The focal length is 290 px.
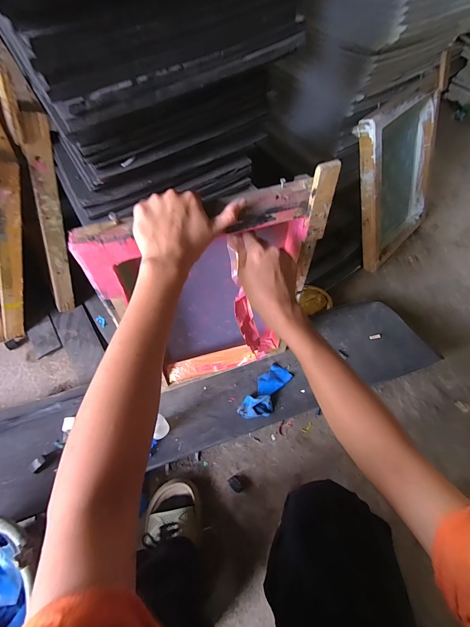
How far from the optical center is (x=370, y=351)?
0.677m

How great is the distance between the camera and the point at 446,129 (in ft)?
4.288

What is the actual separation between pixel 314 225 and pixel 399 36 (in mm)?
448

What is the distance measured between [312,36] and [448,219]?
2.317 feet

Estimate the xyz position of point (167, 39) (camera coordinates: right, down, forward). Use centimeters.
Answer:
(-6.5, -26.6, 27.7)

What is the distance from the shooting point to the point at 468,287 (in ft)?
2.869

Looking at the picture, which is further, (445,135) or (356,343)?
(445,135)

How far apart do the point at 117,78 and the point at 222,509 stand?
27.73 inches

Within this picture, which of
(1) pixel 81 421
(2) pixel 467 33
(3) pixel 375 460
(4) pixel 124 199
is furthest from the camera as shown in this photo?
(2) pixel 467 33

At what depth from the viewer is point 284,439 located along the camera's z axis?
0.643 meters

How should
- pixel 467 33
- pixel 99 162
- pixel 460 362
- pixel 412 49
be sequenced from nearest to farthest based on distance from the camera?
pixel 99 162 → pixel 412 49 → pixel 460 362 → pixel 467 33

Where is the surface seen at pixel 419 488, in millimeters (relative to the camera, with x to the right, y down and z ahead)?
(171, 161, 263)

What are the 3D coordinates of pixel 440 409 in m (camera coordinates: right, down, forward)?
(0.501, 0.235, 0.695)

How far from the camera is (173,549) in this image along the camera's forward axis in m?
0.483

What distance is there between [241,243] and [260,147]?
2.174 feet

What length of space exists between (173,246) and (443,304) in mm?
880

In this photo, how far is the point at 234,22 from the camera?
1.013 feet

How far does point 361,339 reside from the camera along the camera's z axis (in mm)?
696

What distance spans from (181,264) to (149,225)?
0.053m

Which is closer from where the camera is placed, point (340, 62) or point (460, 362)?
point (340, 62)

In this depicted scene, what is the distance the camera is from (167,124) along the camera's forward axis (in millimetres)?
391

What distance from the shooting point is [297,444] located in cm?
63.7

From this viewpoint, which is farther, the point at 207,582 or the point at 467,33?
the point at 467,33
